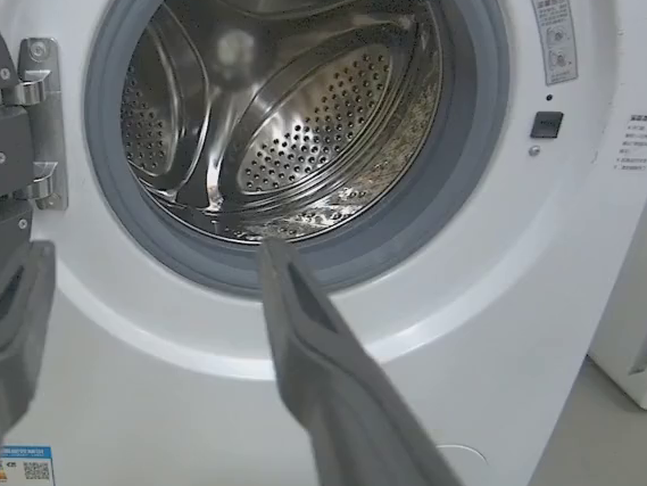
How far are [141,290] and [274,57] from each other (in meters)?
0.44

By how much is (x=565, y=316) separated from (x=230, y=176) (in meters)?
0.47

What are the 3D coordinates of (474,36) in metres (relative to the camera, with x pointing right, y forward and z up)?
(0.111, 0.457, 0.156)

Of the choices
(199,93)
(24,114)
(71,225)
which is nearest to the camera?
(24,114)

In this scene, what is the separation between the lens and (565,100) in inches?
19.79

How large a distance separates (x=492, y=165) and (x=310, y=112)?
0.33 metres

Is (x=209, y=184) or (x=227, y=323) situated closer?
(x=227, y=323)

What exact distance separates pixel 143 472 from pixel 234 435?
0.357 feet

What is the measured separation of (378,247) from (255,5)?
1.364ft

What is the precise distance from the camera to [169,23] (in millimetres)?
730

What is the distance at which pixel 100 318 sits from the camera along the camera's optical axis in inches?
18.86

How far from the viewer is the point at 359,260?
52.8 centimetres

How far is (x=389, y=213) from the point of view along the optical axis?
54.4 centimetres

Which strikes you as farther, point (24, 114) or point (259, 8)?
point (259, 8)

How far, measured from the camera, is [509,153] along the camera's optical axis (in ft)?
1.69

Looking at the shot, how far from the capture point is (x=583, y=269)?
0.56 m

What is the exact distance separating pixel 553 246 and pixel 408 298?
0.13 metres

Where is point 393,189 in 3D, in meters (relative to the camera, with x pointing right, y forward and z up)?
(0.062, 0.556, 0.050)

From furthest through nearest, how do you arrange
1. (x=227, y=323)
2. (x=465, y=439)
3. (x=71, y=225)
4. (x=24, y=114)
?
(x=465, y=439) > (x=227, y=323) > (x=71, y=225) > (x=24, y=114)

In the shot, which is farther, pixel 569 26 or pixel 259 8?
pixel 259 8

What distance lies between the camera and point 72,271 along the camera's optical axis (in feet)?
1.52

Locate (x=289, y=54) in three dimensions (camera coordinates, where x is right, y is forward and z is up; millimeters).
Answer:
(-47, 783, 262)

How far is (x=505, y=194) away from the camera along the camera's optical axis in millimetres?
533
